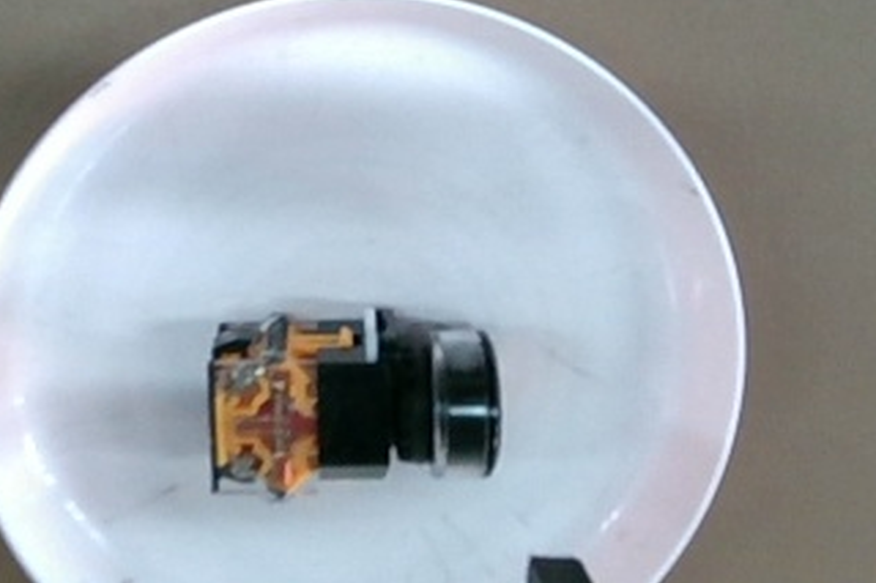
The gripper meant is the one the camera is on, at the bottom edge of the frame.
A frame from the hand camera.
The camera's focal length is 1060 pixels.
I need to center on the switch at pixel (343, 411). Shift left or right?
right
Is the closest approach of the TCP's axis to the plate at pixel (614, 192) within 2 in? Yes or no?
no
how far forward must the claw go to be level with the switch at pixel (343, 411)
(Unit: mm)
about 77 mm
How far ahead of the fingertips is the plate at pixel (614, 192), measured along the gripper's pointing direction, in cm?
about 9.8 cm
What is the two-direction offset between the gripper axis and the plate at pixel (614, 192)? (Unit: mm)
89 mm to the right, 49 mm up
